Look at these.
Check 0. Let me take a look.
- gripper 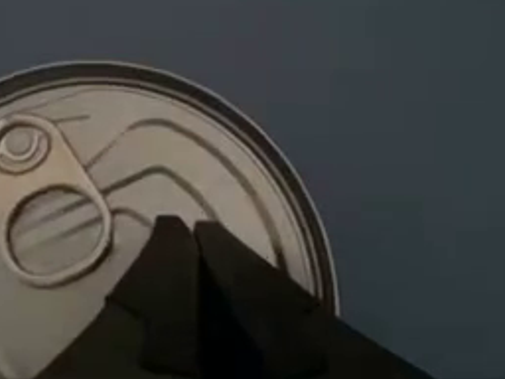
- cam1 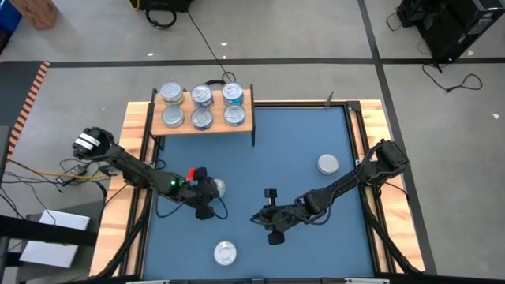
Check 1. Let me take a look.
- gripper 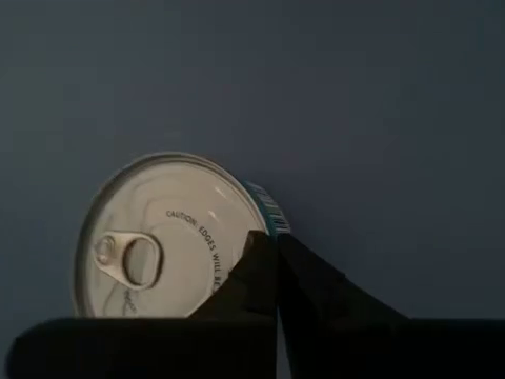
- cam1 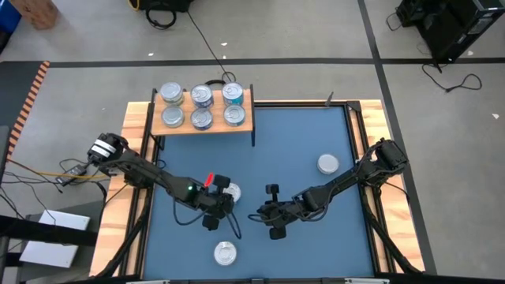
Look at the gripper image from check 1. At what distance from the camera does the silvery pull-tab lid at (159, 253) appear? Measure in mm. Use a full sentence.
The distance from the camera to the silvery pull-tab lid at (159, 253) is 121mm.
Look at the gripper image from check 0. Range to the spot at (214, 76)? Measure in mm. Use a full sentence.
The distance from the camera to the spot at (214, 76) is 154mm.
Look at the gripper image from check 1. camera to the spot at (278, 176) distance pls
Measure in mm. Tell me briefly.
The camera is separated from the spot at (278, 176) by 166mm.
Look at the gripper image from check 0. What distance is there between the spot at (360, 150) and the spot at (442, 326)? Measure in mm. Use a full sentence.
The straight-line distance between the spot at (360, 150) and the spot at (442, 326) is 41mm.
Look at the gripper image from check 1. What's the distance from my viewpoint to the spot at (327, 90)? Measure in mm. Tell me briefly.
The camera is separated from the spot at (327, 90) by 165mm.
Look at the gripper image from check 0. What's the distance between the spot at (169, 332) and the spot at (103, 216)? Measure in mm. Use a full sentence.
The real-world distance between the spot at (169, 332) and the spot at (103, 216) is approximately 60mm.
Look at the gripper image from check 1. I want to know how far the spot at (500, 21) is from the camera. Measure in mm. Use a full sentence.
The camera's distance to the spot at (500, 21) comes out to 149mm.
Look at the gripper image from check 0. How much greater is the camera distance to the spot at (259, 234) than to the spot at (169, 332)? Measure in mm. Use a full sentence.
Relative to the spot at (169, 332), the spot at (259, 234) is further back by 62mm.
